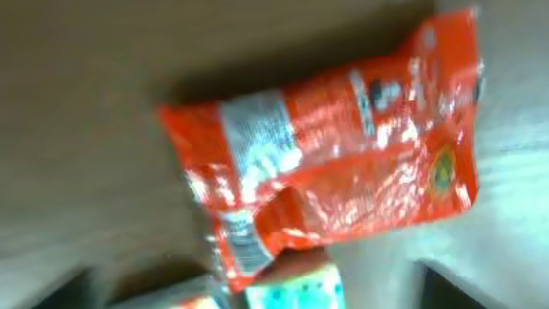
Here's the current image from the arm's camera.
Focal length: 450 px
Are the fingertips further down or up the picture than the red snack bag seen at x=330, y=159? down
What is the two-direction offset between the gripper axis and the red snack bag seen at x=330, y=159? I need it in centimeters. 3.5 right; 3.9 down
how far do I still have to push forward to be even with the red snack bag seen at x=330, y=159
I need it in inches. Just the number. 4.8
